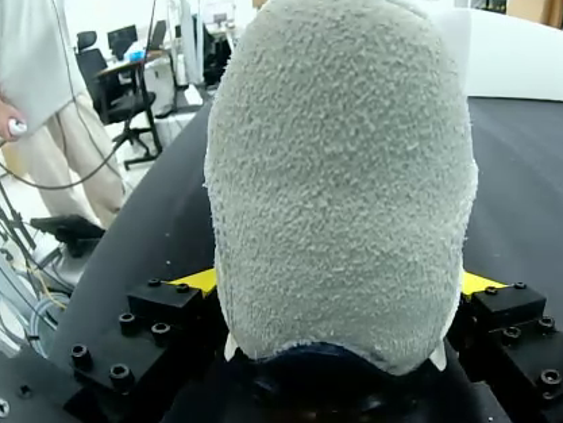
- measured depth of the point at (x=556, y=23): 1.375 m
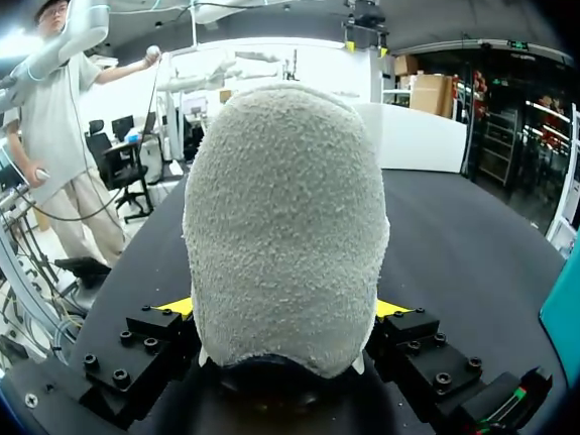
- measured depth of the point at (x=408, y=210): 0.259 m
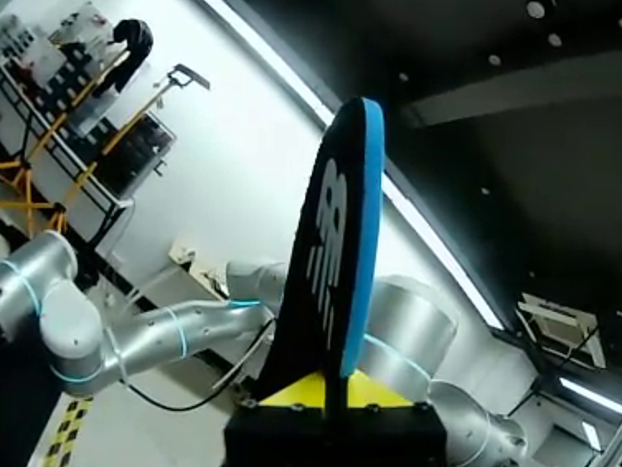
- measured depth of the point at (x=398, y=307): 0.363 m
